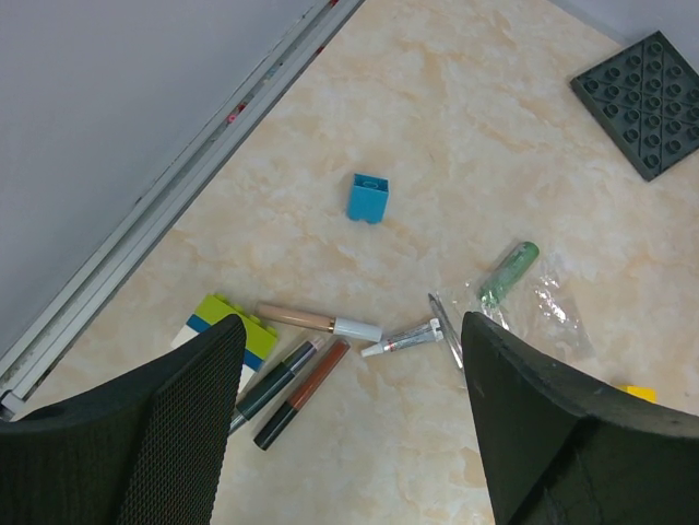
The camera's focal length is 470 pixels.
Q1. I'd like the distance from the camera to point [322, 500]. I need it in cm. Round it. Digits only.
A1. 36

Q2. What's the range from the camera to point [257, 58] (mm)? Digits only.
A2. 495

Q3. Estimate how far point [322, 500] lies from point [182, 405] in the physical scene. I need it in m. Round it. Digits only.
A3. 0.31

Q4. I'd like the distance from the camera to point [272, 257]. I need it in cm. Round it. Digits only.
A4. 41

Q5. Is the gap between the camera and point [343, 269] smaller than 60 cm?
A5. Yes.

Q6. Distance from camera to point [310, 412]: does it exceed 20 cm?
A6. Yes.

